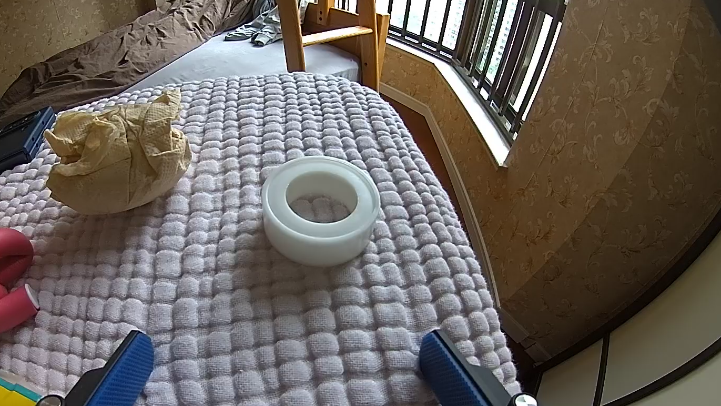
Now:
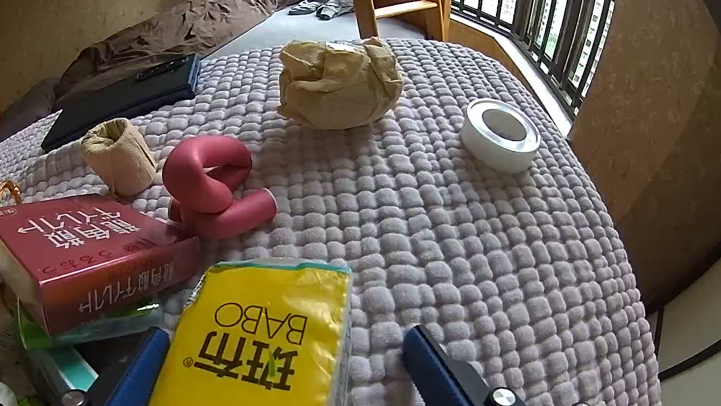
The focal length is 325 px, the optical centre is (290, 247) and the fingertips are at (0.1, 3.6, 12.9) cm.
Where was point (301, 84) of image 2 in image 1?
[57, 168]
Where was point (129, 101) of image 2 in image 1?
out of view
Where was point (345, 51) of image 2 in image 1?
[106, 123]
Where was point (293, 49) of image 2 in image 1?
[62, 123]
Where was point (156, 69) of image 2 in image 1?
[13, 127]
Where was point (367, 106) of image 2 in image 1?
[124, 190]
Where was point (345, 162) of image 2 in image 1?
[109, 256]
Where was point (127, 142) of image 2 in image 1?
out of view
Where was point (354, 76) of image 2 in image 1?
[103, 155]
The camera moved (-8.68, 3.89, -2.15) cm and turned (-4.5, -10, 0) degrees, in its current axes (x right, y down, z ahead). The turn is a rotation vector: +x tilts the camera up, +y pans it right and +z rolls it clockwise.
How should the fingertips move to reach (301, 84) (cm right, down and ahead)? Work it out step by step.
Same point in image 1: (57, 168)
Lens distortion: too large to triangulate
Estimated depth ≈ 14.7 cm
Right of the camera ≈ 0.5 cm
Down from the camera ≈ -8.1 cm
From the fingertips = (right, down, depth) - fingertips = (0.5, -8.1, 14.7) - (0.1, 3.6, 12.9) = (0.4, -11.7, 1.8) cm
Would closing now pinch that exact spot? no
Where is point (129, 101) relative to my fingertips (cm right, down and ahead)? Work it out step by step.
Same point in image 1: out of view, so can't triangulate
Estimated depth ≈ 21.9 cm
Right of the camera ≈ -12.9 cm
Down from the camera ≈ -11.8 cm
From the fingertips = (right, down, depth) - fingertips = (-12.9, -11.8, 21.9) - (0.1, 3.6, 12.9) = (-13.0, -15.4, 9.0) cm
Would closing now pinch that exact spot? no
